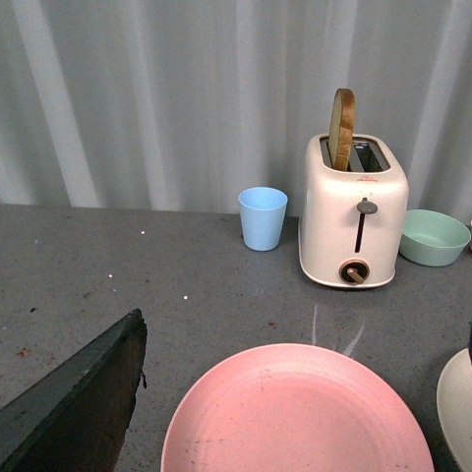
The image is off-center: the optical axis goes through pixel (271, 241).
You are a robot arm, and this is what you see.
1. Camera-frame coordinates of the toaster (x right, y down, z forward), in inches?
(4.0, -1.5, 19.1)
